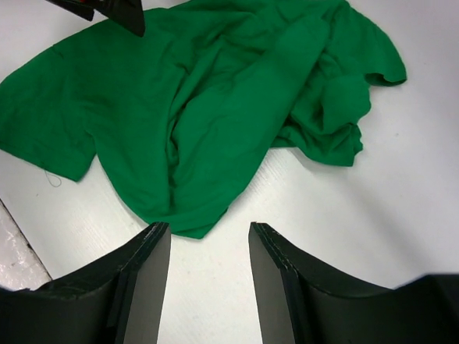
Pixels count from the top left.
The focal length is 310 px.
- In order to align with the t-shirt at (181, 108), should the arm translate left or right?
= left
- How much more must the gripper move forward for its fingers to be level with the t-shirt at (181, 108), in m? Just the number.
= 0.251
